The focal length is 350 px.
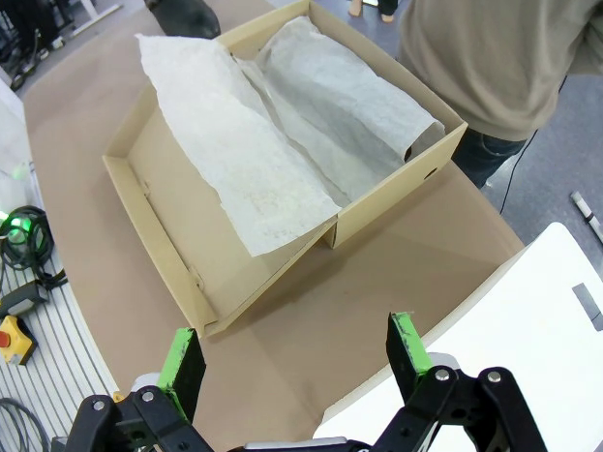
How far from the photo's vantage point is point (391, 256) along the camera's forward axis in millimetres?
456

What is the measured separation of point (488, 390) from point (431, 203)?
1.400 ft

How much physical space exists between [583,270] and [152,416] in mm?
420

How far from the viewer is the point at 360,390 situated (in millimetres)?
343

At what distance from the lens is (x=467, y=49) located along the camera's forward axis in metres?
0.489

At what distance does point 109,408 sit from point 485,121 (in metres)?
0.691

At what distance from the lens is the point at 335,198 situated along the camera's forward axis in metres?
0.488

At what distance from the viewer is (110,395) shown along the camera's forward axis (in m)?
0.518

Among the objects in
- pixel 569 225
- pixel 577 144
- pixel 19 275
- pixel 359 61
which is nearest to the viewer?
pixel 359 61

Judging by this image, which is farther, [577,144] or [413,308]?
[577,144]

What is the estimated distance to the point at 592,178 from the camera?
1433mm

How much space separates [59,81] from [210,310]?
66.7 centimetres

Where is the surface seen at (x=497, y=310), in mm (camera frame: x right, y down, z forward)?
(188, 80, 294)

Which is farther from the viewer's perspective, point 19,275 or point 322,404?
point 19,275

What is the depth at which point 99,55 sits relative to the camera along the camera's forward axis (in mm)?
647

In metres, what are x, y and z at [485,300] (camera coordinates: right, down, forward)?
(0.173, 0.069, 0.292)

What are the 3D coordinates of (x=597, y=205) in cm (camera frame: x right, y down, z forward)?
(157.3, -11.9, 137.7)

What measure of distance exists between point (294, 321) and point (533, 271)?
28.9 centimetres

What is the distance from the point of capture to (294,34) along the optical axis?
492 mm

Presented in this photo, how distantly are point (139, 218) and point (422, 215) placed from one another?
400mm

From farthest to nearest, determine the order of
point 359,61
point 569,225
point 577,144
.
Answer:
point 577,144 > point 569,225 > point 359,61

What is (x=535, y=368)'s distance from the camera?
37.2 cm

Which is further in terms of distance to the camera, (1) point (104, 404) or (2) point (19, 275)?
(2) point (19, 275)
